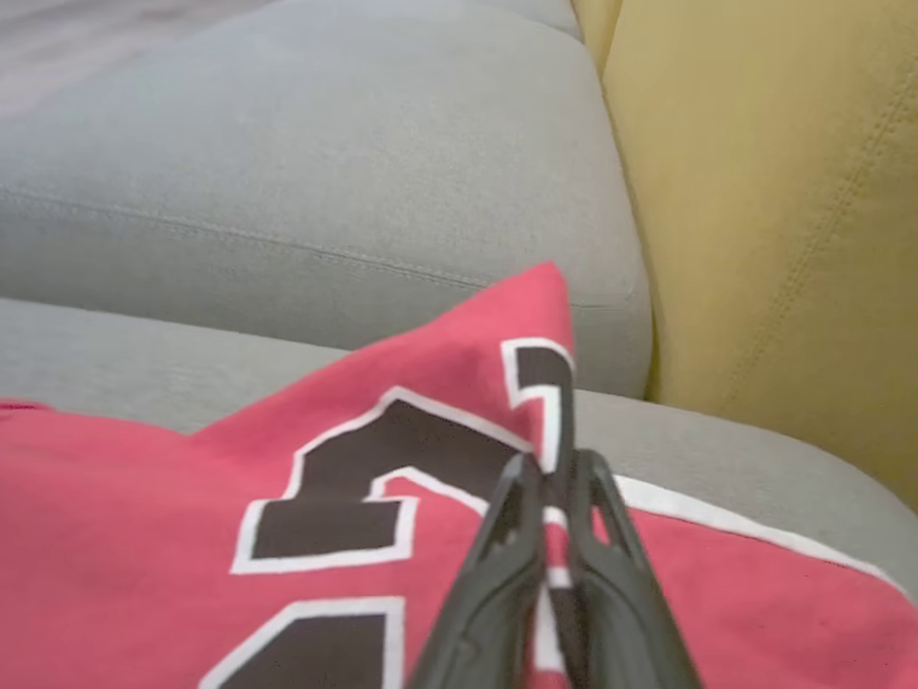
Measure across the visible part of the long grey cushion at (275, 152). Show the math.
Physical size ≈ 50.2 cm
Endpoints: (30, 114), (630, 209)
Apparent size = √((630 − 30)² + (209 − 114)²) = 607 px
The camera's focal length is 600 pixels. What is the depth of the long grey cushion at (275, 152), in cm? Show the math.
Distance from the camera = focal length × physical size / apparent size = 600 × 50.2 / 607 = 49.6 cm
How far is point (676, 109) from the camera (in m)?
0.626
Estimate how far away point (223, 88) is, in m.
0.514
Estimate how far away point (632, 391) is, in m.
0.495
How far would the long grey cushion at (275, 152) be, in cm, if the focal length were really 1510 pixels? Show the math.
Distance from the camera = focal length × physical size / apparent size = 1510 × 50.2 / 607 = 124.9 cm
